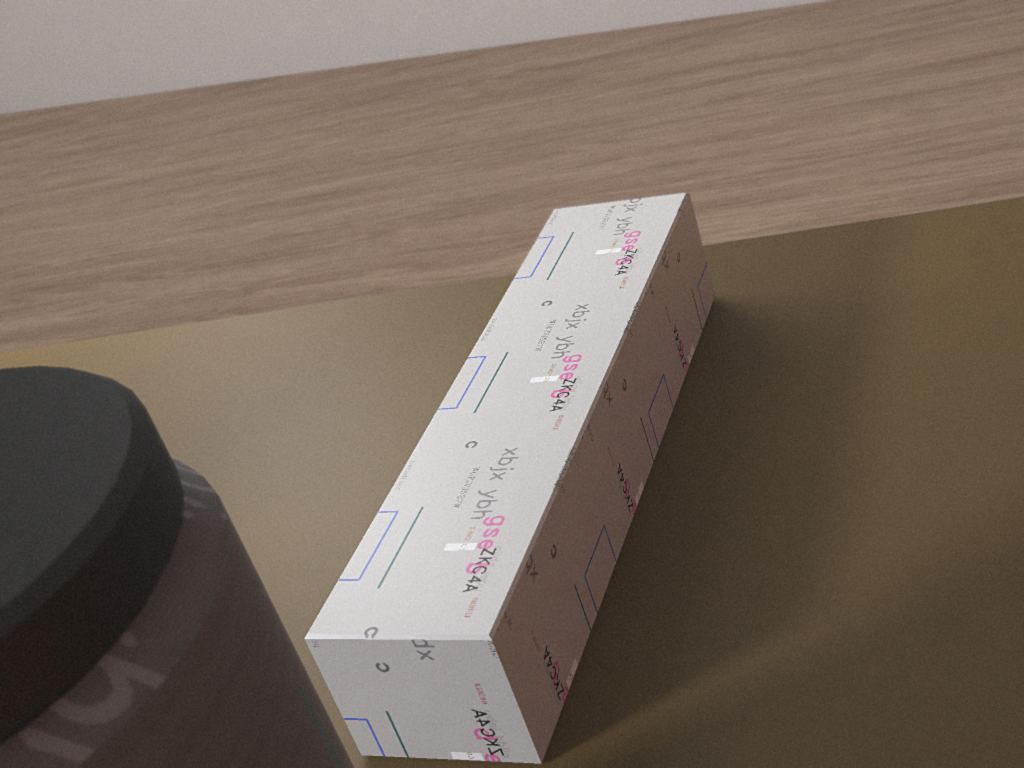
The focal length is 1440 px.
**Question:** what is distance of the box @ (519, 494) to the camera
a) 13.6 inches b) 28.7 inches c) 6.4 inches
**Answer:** a

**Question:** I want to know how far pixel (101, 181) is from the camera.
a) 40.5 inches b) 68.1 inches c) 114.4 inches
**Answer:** c

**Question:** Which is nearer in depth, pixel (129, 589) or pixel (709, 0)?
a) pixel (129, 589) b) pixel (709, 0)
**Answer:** a

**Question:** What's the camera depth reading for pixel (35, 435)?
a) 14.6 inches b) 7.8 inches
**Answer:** b

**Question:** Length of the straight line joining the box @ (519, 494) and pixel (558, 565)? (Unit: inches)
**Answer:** 0.8 inches

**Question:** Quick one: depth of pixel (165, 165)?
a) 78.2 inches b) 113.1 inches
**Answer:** b

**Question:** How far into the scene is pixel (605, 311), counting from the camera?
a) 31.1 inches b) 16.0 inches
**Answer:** b

